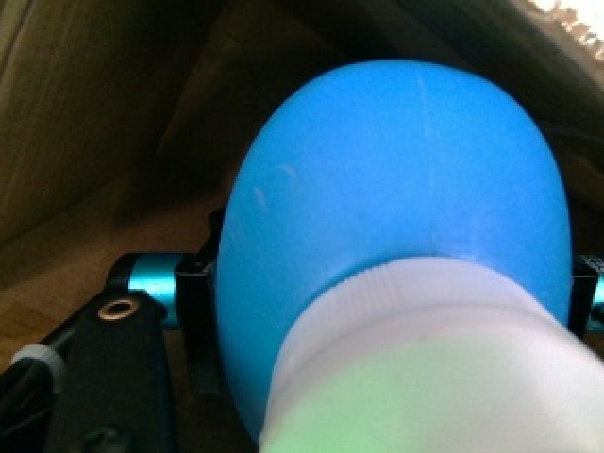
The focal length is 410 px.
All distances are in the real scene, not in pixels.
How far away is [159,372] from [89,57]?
7.2 centimetres

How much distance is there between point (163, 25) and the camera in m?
0.13

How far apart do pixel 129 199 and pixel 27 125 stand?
0.08m

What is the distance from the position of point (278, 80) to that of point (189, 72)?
0.136 feet

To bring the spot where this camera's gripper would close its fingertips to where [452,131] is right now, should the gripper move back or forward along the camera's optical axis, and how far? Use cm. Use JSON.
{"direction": "back", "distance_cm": 4.4}

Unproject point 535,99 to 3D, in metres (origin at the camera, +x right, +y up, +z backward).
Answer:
(0.045, 0.025, -0.076)

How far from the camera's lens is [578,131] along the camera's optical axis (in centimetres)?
7.4

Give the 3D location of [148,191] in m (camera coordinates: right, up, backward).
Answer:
(-0.063, 0.014, -0.172)

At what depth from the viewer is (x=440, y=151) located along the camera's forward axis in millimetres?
68

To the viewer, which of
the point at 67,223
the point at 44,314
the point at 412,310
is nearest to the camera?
the point at 412,310

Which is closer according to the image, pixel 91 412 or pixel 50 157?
pixel 91 412

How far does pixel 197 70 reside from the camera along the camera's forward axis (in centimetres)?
19.9

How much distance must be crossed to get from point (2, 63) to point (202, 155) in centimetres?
14.6

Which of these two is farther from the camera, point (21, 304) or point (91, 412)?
point (21, 304)

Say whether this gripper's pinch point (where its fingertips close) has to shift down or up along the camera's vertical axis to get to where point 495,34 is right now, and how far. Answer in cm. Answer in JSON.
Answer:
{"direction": "up", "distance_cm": 3.7}

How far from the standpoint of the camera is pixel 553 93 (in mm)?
66

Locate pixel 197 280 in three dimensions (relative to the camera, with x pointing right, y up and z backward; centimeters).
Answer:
(-2.2, -1.1, -8.7)

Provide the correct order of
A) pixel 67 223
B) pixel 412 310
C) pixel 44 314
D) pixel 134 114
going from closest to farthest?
pixel 412 310 < pixel 44 314 < pixel 67 223 < pixel 134 114

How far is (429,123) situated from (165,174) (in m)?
0.15

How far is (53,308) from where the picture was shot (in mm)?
93

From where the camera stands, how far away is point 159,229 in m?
0.15

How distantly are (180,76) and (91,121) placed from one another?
0.08m

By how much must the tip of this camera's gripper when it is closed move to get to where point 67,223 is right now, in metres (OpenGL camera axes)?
(-0.086, 0.008, -0.011)

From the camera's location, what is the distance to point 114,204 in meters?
0.15

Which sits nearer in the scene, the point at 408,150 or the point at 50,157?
the point at 408,150

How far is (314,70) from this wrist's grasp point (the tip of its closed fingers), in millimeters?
119

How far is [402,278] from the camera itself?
6.1 cm
